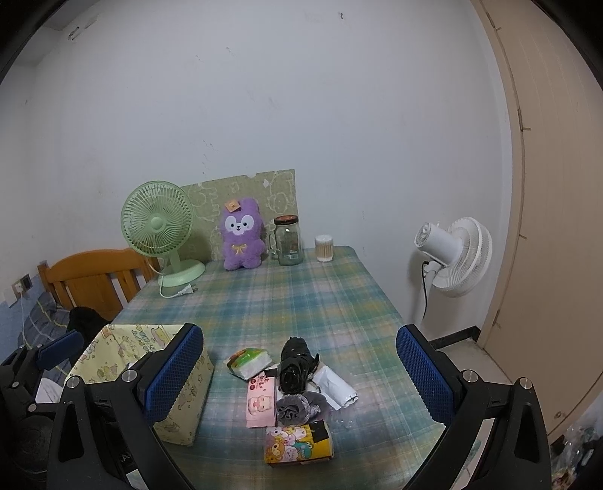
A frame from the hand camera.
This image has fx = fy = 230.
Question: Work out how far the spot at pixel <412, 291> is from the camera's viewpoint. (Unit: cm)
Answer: 93.6cm.

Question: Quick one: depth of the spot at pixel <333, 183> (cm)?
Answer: 74.4cm.

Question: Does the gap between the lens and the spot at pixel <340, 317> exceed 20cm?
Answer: Yep.

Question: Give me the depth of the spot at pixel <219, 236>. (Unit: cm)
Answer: 78.3cm.

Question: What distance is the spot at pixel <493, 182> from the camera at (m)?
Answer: 0.758m.

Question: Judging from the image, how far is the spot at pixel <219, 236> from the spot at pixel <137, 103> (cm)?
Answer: 62.8cm.

